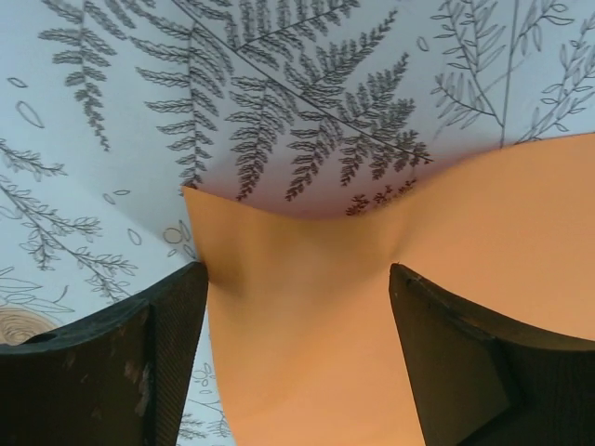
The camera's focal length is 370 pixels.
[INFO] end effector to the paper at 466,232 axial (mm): 17
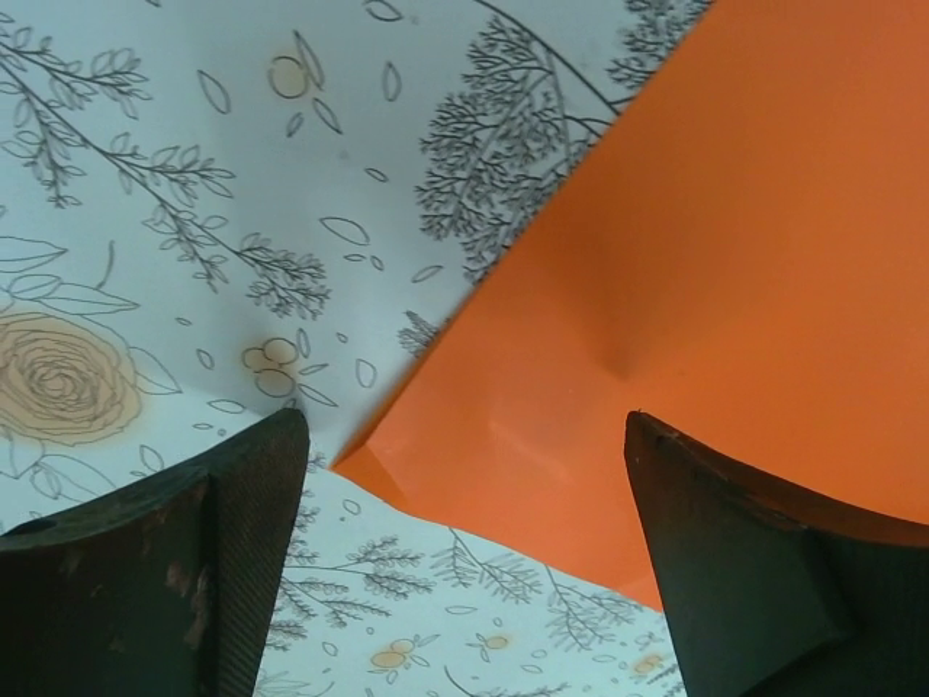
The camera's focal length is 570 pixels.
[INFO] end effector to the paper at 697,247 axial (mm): 29
